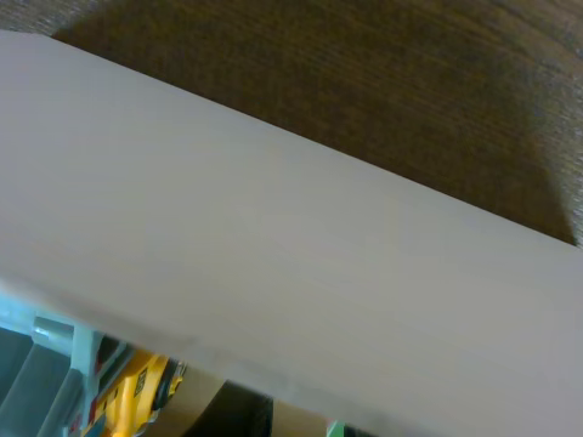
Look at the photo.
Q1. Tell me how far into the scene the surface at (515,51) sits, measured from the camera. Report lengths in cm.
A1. The depth is 11.1 cm.

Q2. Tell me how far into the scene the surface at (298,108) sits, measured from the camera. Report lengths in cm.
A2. The depth is 12.4 cm.

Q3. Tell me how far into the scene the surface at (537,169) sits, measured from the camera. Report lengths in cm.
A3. The depth is 12.2 cm.

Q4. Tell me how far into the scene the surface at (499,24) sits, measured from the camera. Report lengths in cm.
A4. The depth is 10.9 cm.

